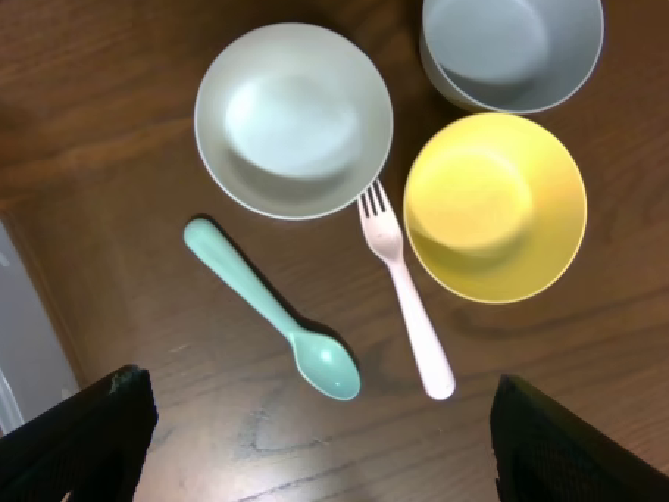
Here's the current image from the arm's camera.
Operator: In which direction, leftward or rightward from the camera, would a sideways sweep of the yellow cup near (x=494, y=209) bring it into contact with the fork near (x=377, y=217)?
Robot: Leftward.
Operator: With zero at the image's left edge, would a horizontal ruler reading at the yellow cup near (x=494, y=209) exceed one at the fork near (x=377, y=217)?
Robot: Yes.
